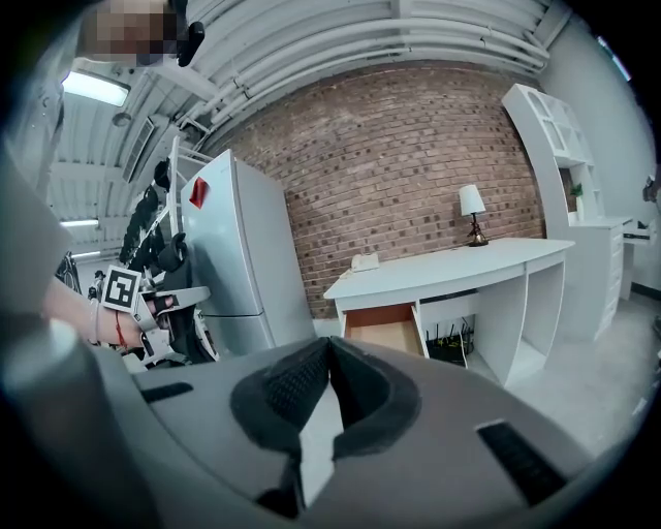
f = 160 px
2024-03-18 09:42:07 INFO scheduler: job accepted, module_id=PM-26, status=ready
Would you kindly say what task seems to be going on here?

Someone seems to be using a hand-held gripper around a white desk with an open drawer, though the exact task isn't clear.

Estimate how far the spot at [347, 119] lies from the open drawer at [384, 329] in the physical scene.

1.442 meters

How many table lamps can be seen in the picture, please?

There is one table lamp.

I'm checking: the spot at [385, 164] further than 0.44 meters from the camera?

Yes

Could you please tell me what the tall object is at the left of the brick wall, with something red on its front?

It is a tall, pale silver refrigerator.

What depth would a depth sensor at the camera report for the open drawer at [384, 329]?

0.630 meters

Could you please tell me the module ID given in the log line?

PM-26

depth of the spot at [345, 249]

1.118 meters

